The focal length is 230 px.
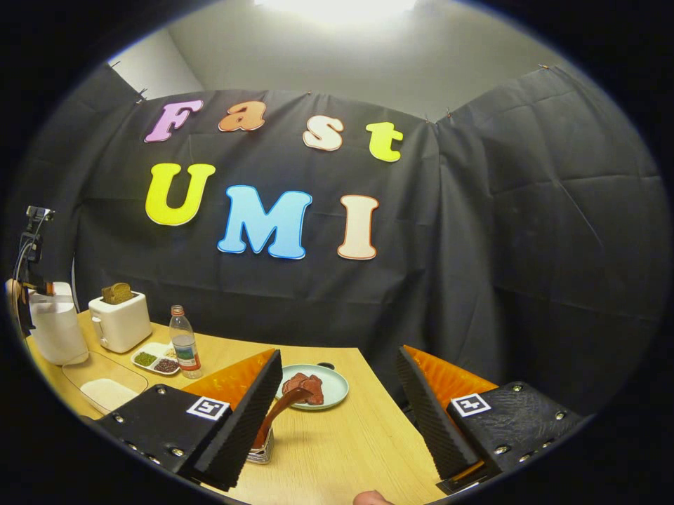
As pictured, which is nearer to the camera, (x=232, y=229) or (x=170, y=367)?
(x=170, y=367)

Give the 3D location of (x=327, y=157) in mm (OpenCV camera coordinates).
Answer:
(-40, -457, 876)

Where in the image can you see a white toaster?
[120,319]

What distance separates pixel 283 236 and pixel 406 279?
0.53 metres

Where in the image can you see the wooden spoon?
(278, 408)

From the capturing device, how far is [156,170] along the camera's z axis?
69.5cm

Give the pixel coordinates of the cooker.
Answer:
[57, 330]

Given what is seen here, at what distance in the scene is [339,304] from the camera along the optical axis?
85.0 centimetres

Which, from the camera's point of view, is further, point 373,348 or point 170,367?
point 373,348

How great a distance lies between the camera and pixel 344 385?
1.530ft

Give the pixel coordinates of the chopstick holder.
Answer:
(258, 454)

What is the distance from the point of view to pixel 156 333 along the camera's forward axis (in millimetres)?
549

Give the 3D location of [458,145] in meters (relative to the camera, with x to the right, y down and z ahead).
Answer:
(0.570, -0.576, 0.840)

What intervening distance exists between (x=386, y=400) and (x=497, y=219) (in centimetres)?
72.2

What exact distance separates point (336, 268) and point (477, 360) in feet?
2.15

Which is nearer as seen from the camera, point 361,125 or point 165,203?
point 165,203

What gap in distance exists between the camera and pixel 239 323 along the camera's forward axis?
30.40 inches

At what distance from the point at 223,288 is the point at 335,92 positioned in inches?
52.18

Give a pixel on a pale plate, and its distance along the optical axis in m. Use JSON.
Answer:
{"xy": [335, 384], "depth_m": 0.474}

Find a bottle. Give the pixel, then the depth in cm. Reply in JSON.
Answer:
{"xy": [184, 344], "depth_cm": 38.4}

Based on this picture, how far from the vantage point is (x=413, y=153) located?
3.108 feet

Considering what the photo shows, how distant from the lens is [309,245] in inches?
33.17

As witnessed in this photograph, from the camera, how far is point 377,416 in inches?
14.22
